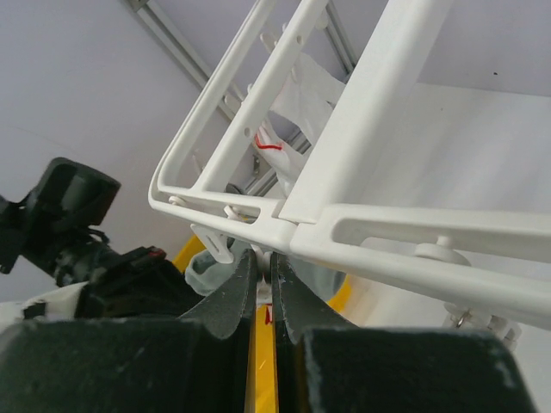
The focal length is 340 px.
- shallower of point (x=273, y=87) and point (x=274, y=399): point (x=274, y=399)
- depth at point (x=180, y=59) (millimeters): 596
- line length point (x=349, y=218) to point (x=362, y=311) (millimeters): 421
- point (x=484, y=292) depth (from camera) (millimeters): 79
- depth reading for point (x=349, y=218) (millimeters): 112
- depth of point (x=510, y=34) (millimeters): 504
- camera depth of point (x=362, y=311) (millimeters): 493
